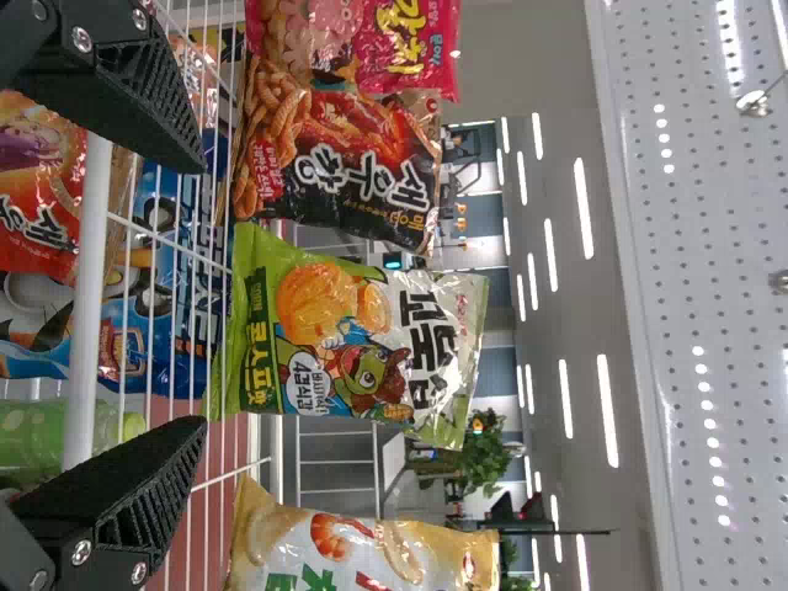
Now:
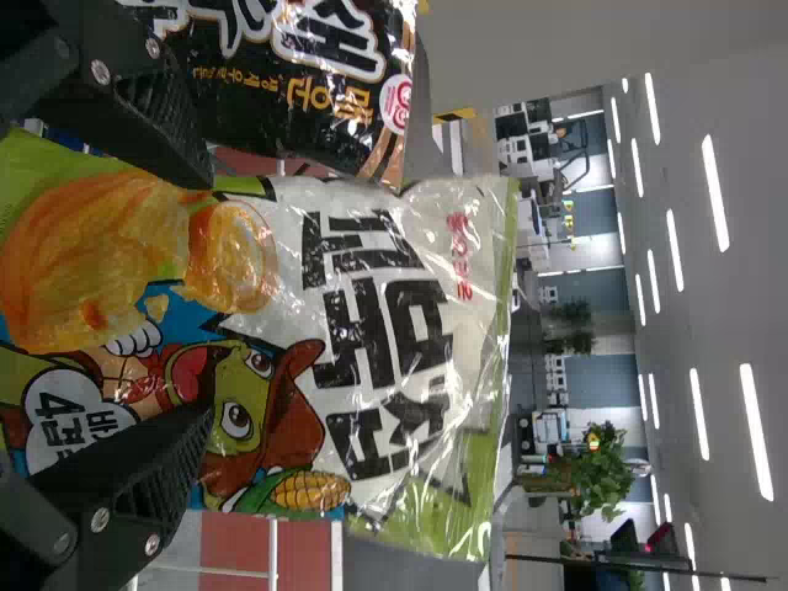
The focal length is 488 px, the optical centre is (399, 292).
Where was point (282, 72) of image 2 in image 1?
[389, 208]
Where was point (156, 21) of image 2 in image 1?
[334, 183]
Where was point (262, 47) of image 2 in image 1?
[382, 198]
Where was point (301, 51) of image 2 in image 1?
[398, 200]
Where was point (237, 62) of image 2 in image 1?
[369, 203]
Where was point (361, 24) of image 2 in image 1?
[421, 187]
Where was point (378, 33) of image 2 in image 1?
[427, 191]
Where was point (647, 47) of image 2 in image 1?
[534, 95]
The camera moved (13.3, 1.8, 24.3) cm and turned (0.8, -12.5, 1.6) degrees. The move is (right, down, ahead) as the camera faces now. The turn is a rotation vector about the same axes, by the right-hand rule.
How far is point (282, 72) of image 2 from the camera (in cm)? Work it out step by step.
In image 1: (389, 208)
Lens distortion: small
With the camera's turn undone = (389, 208) rotated by (-0.8, 12.5, -1.6) degrees = (494, 212)
Disparity in x = 494 - 282 = 212 px
Pixels from centre = 494 - 399 = 95 px
Depth = (focal length * move right - pixels from centre * move ahead) / disparity = (488 * 13.3 - 95 * 24.3) / 212 = (6490.4 - 2308.5) / 212 = 4181.9 / 212 = 19.7 cm
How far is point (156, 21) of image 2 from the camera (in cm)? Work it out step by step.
In image 1: (334, 183)
Lens distortion: small
With the camera's turn undone = (334, 183) rotated by (-0.8, 12.5, -1.6) degrees = (438, 191)
Disparity in x = 438 - 156 = 282 px
Pixels from centre = 438 - 399 = 39 px
Depth = (focal length * move right - pixels from centre * move ahead) / disparity = (488 * 13.3 - 39 * 24.3) / 282 = (6490.4 - 947.7) / 282 = 5542.7 / 282 = 19.7 cm
